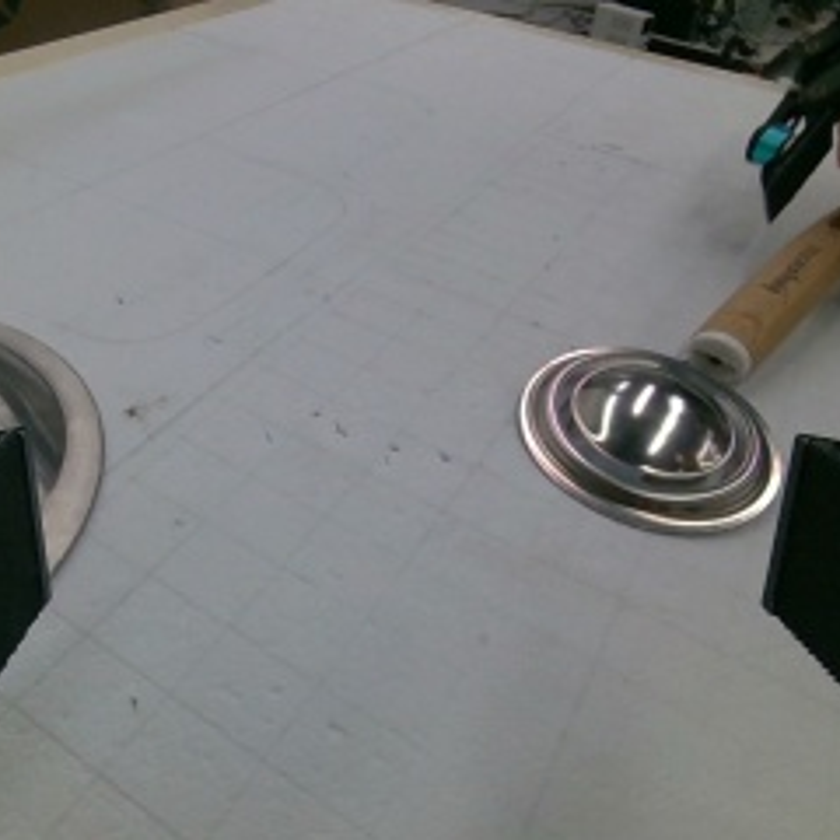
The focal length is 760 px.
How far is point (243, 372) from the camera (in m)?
0.234
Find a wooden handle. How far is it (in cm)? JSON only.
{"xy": [743, 330], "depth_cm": 24.4}
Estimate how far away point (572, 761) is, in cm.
14.7
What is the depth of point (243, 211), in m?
0.316
